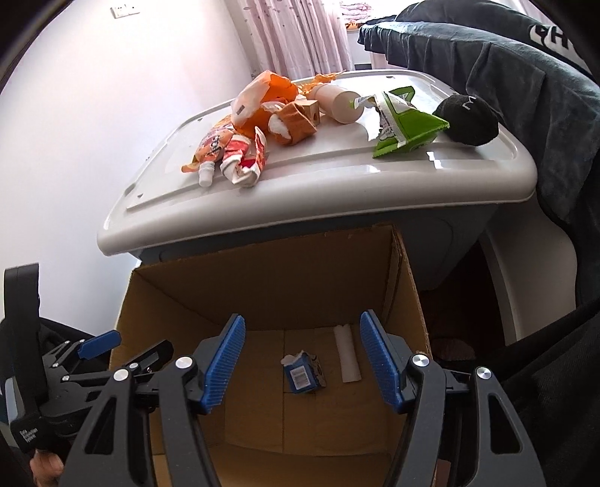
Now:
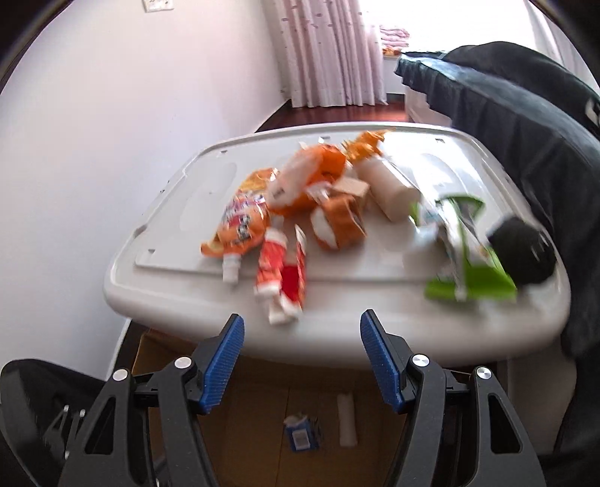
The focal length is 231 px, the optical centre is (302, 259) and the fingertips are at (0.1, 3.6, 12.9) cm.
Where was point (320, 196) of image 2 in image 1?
[273, 107]
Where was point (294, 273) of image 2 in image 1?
[254, 155]
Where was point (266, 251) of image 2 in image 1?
[231, 144]
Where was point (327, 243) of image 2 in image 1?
[281, 135]
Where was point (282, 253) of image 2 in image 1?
[244, 145]
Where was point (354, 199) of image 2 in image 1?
[303, 106]
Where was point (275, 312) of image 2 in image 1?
[238, 177]
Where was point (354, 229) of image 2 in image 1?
[301, 119]
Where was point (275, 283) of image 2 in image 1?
[237, 155]
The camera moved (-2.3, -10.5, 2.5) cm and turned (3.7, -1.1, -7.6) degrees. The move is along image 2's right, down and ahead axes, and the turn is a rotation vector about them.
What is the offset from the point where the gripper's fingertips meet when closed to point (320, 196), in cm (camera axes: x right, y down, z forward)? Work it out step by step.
In image 1: (273, 107)
Lens distortion: too large to triangulate
Depth ≈ 21.1 cm
Right of the camera ≈ 1.6 cm
Down from the camera ≈ -5.9 cm
Offset = (right, down, depth) - fingertips = (1.6, -5.9, 21.1) - (0.1, 3.6, 12.9) = (1.5, -9.5, 8.2) cm
Is that point where the fingertips would close? no
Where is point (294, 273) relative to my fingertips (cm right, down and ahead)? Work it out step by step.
In image 1: (254, 155)
Lens distortion: too large to triangulate
Depth ≈ 17.5 cm
Right of the camera = (x - centre x) × depth / focal length = (294 - 302) × 17.5 / 231 = -0.6 cm
Down from the camera = (y - centre y) × depth / focal length = (273 - 259) × 17.5 / 231 = 1.1 cm
Offset = (right, down, depth) - fingertips = (-0.6, 1.1, 17.5) - (0.1, 3.6, 12.9) = (-0.7, -2.5, 4.6) cm
Is that point where the fingertips would close? no
